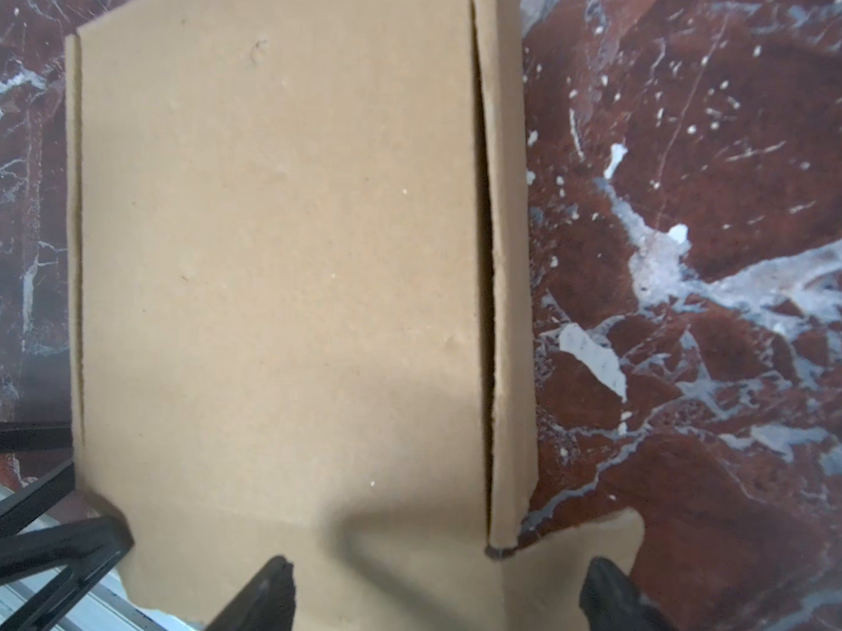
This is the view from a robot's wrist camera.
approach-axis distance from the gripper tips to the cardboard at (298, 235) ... 0.048 m
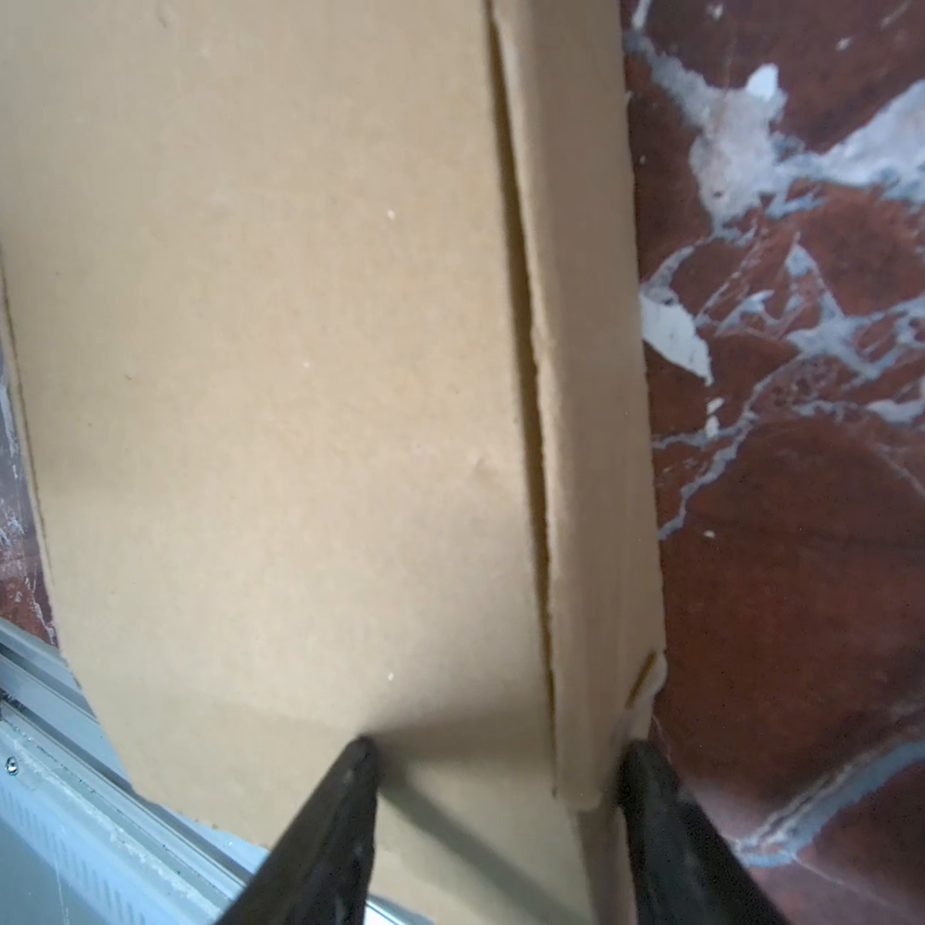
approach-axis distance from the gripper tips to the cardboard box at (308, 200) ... 0.027 m
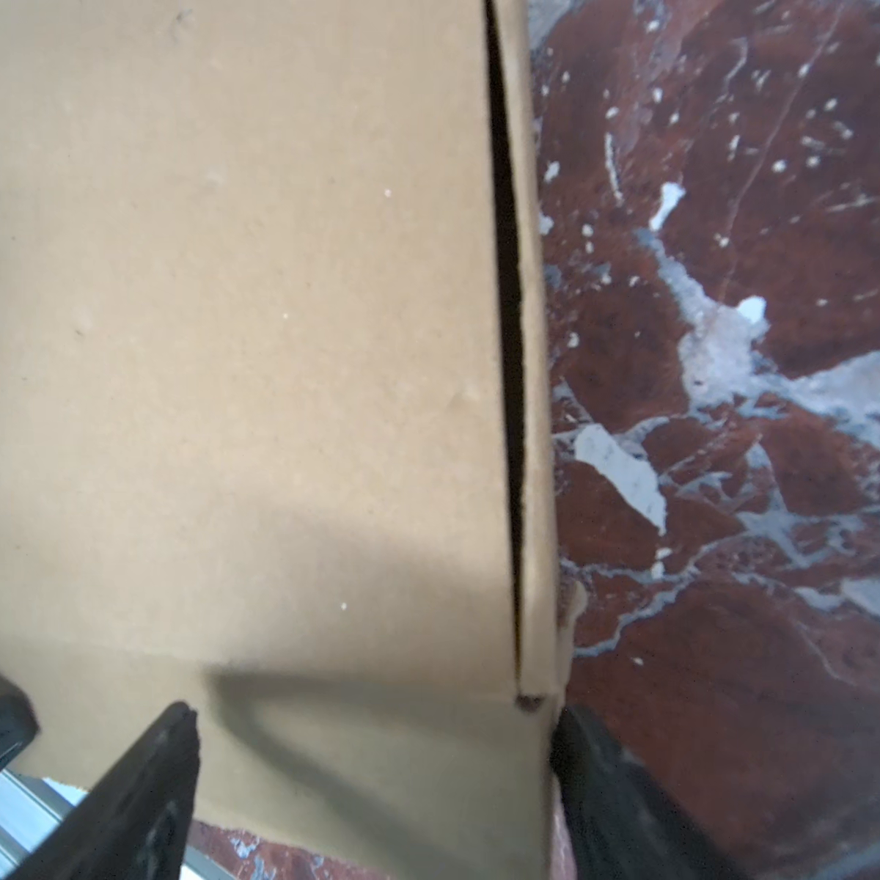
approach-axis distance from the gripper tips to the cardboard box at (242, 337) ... 0.033 m
